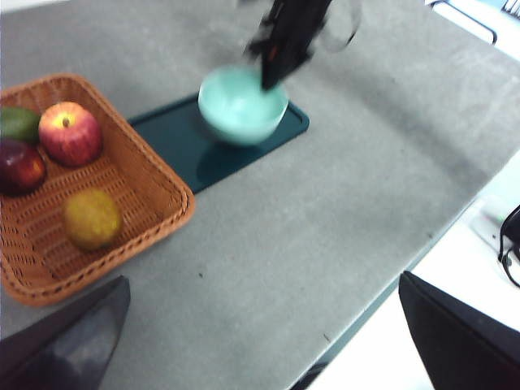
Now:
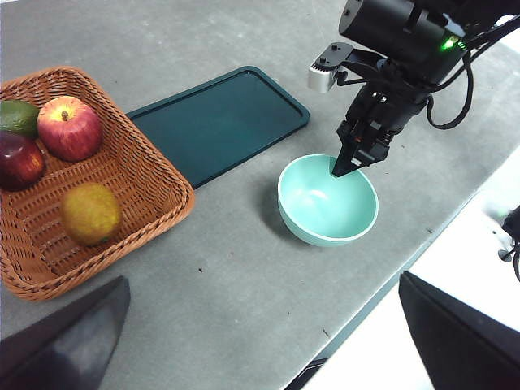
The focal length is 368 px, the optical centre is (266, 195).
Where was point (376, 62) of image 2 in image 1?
moved
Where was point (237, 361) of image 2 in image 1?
[238, 366]
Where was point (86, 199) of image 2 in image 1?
[87, 205]
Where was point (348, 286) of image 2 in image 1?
[349, 291]
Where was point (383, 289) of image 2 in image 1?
[383, 294]
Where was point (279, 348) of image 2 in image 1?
[280, 353]
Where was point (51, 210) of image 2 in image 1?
[52, 215]
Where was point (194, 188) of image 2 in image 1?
[194, 193]
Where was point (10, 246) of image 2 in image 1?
[11, 252]
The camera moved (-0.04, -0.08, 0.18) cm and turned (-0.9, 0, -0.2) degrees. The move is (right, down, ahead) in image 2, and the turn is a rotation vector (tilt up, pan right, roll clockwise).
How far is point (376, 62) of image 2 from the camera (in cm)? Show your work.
Match in image 1: it moved, so can't triangulate
Depth by eye ≈ 40.2 cm
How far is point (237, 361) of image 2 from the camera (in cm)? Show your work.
Match in image 1: (238, 366)
Lens distortion: small
Corrected for the turn = (238, 366) rotated by (0.9, 0, 0.2) degrees = (238, 359)
Shift in y = 359 − 361 = -2 px, too small to triangulate
Depth by eye ≈ 38.0 cm
